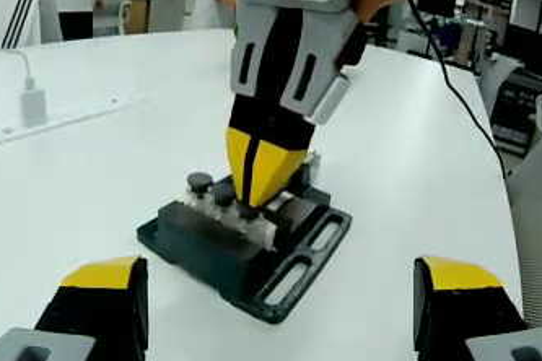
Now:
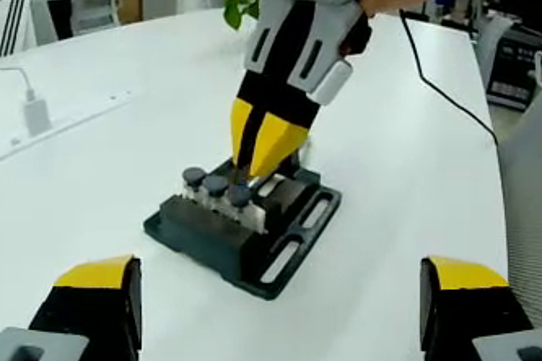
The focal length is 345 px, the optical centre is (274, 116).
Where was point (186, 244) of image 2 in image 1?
[184, 256]
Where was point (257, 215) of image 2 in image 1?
[267, 230]
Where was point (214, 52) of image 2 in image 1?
[213, 68]
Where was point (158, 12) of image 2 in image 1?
[164, 28]
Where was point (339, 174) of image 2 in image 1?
[347, 198]
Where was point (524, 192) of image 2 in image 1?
[534, 225]
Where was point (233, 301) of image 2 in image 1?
[234, 322]
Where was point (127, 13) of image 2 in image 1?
[133, 26]
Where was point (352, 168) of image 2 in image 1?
[360, 192]
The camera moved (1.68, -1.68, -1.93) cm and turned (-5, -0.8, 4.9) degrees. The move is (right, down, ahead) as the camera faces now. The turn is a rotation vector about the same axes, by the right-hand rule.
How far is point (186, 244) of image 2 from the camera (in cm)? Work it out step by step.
Match in image 1: (184, 256)
Lens distortion: too large to triangulate
Depth by eye ≈ 25.3 cm
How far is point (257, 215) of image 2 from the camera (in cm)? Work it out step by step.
Match in image 1: (267, 230)
Lens distortion: small
With the camera's turn undone = (267, 230) rotated by (5, 0.8, -4.9) degrees = (280, 197)
Shift in x = 280 − 257 = 23 px
Pixels from centre = 280 − 274 = 6 px
Depth = (focal length × move right − pixels from centre × move ahead) / shift = (345 × 1.68 − 6 × (-1.93)) / 23 = (579.6 − (-11.58)) / 23 = 591.18 / 23 = 25.7 cm
